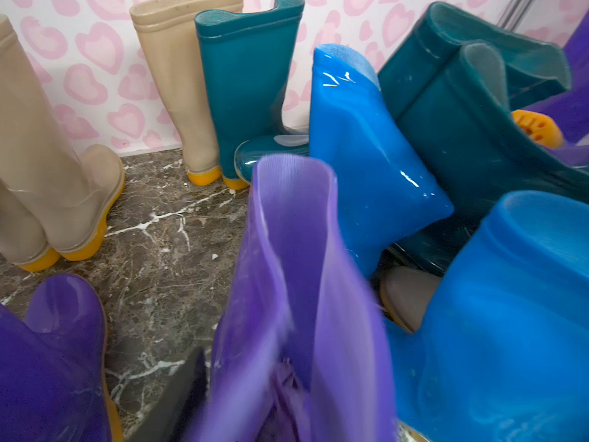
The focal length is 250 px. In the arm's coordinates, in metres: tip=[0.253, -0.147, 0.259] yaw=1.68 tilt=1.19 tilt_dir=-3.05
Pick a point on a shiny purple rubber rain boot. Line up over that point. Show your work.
Shiny purple rubber rain boot: at (6, 379)
Where the gripper would land: (252, 422)
Gap right in the picture ≈ -0.162 m
Gap up in the picture ≈ 0.009 m
Picture right, in the arm's axes = (cos(yaw), sin(yaw)) = (cos(1.68), sin(1.68)) = (-0.109, 0.994)
Picture up, in the arm's axes = (-sin(yaw), cos(yaw)) = (-0.994, -0.109)
Move = gap right × picture right + gap up × picture up = -0.162 × (-0.109, 0.994) + 0.009 × (-0.994, -0.109) = (0.009, -0.162) m
New position = tip + move = (0.253, -0.147) + (0.009, -0.162) = (0.262, -0.309) m
Length of the move = √(0.009² + (-0.162)²) = 0.162 m
Lined up before the move (within 0.02 m)? 0.162 ≥ 0.02, so no
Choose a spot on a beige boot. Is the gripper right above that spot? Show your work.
Beige boot: at (161, 17)
Where the gripper would land: (252, 422)
Gap right in the picture ≈ -0.119 m
Gap up in the picture ≈ 0.346 m
Picture right, in the arm's axes = (cos(yaw), sin(yaw)) = (cos(1.68), sin(1.68)) = (-0.109, 0.994)
Picture up, in the arm's axes = (-sin(yaw), cos(yaw)) = (-0.994, -0.109)
Move = gap right × picture right + gap up × picture up = -0.119 × (-0.109, 0.994) + 0.346 × (-0.994, -0.109) = (-0.331, -0.156) m
New position = tip + move = (0.253, -0.147) + (-0.331, -0.156) = (-0.078, -0.303) m
Length of the move = √((-0.331)² + (-0.156)²) = 0.366 m
Lined up (within 0.02 m)? 0.366 ≥ 0.02, so no
